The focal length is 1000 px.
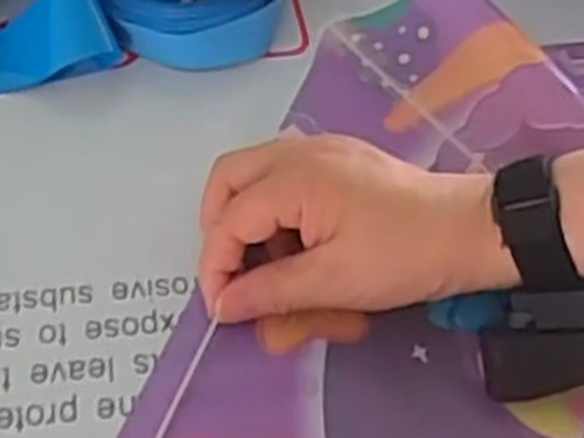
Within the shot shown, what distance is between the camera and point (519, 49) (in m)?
0.497

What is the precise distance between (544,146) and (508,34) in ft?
0.206

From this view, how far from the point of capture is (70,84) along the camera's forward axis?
0.526m

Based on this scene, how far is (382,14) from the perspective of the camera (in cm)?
53.6

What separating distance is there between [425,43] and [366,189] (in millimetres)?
144

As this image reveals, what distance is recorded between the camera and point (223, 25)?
0.519 meters

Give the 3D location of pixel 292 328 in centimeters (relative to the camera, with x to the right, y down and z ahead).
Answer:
(0.0, 4.6, 43.8)

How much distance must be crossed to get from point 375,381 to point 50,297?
0.146 metres

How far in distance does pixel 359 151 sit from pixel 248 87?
13.7cm

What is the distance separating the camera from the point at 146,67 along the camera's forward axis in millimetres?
534

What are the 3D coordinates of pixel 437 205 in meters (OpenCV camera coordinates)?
(0.059, -0.006, 0.414)

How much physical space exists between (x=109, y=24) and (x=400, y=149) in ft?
0.541

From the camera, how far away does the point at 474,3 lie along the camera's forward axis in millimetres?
512

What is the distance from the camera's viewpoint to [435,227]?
0.411m

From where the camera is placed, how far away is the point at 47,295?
0.447 metres

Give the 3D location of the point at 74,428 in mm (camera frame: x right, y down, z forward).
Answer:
(-88, 84, 412)

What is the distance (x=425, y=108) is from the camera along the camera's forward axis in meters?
0.511
